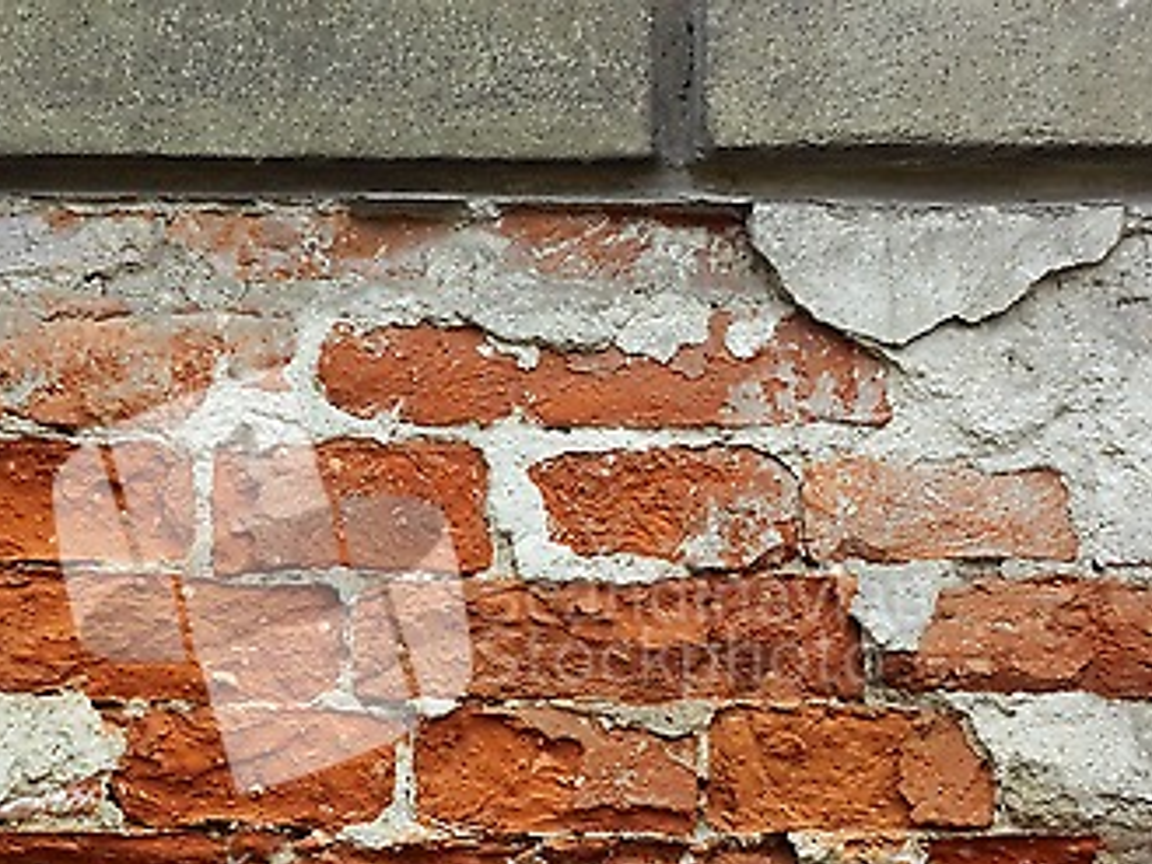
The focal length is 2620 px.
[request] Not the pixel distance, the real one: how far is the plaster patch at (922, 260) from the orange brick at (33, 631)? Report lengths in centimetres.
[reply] 42.6 centimetres or so.
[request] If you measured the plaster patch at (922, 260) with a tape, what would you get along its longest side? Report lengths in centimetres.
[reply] About 15.1 centimetres, I think.
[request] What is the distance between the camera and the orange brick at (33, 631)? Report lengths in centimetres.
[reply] I'd say 115.9 centimetres.
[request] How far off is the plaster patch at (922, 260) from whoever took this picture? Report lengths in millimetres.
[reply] 1160 millimetres, roughly.
